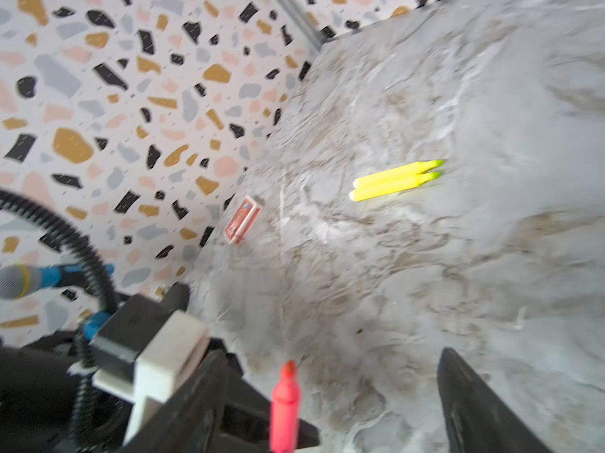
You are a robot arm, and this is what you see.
**Question:** From the viewpoint of someone facing the lens, which side is the pink pen at (x=286, y=397) on when compared to the yellow pen at (x=387, y=187), left or right?
**Answer:** right

**Question:** Suppose something hits the yellow pen at (x=387, y=187) on the side opposite the pink pen at (x=286, y=397). Does the yellow pen at (x=387, y=187) move left or right in the image?
**Answer:** left

**Question:** If an editor dragged the two together until they overlapped, respecting occlusion by depth, which of the yellow pen at (x=387, y=187) or the pink pen at (x=286, y=397) would stay fully visible?
**Answer:** the pink pen

